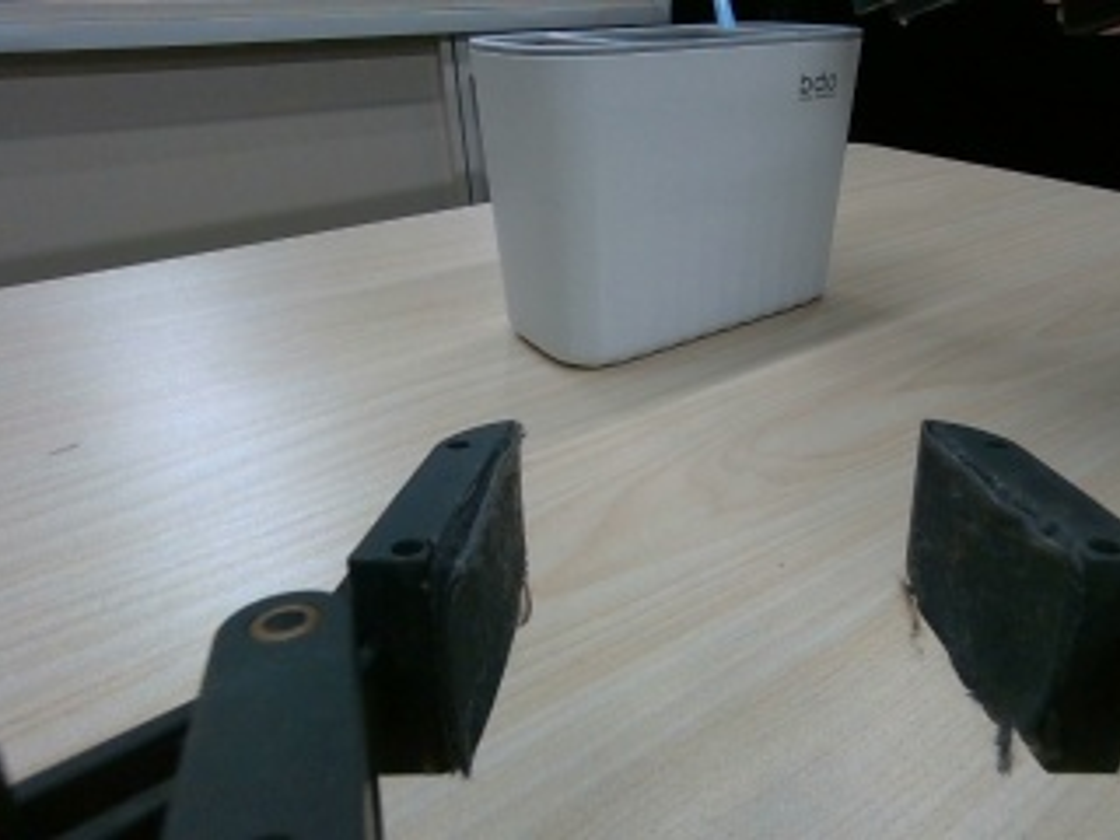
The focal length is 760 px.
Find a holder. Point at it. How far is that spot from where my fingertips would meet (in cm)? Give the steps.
Where the fingertips would meet: pixel (722, 470), depth ≈ 11.4 cm
Holder: pixel (670, 187), depth ≈ 27.0 cm
Forward = object depth − fingertip depth = 27.0 − 11.4 = 15.6 cm
Right of the fingertips ≈ -0.5 cm
Down from the fingertips ≈ -9.0 cm
Total distance = √(forward² + right² + down²) = √(15.6² + (-0.5)² + (-9.0)²) = 18.0 cm
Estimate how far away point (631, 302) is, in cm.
28.4
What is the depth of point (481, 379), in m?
0.287
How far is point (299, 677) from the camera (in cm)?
6.1
